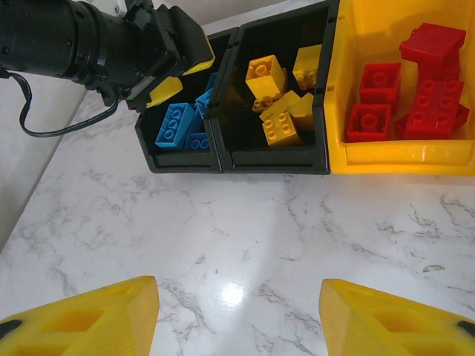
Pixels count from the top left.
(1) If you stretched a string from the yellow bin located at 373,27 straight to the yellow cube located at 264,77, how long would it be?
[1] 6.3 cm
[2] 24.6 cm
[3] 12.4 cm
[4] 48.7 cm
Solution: [3] 12.4 cm
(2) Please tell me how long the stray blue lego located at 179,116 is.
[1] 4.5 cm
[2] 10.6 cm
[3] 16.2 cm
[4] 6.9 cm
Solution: [4] 6.9 cm
